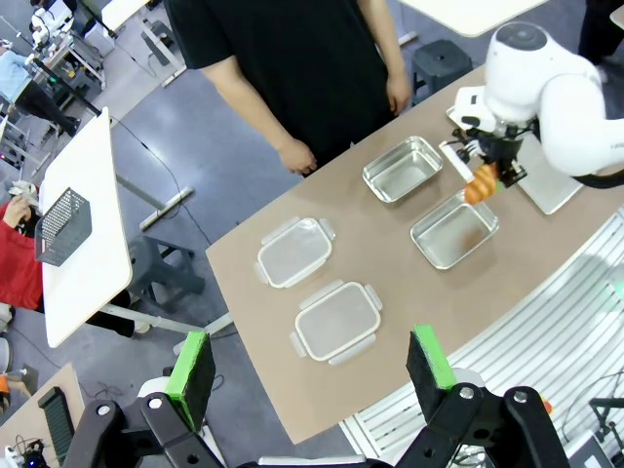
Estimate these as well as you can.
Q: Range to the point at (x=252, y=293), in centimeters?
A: Maybe 91.1 cm.
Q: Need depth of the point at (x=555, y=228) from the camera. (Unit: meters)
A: About 0.706 m from the camera.
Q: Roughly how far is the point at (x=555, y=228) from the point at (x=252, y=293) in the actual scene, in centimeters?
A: Approximately 78.3 cm.
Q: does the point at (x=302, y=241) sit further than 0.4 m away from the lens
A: Yes.
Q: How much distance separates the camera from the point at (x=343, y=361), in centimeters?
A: 77.3 cm from the camera.
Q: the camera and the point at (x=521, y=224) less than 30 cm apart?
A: No.
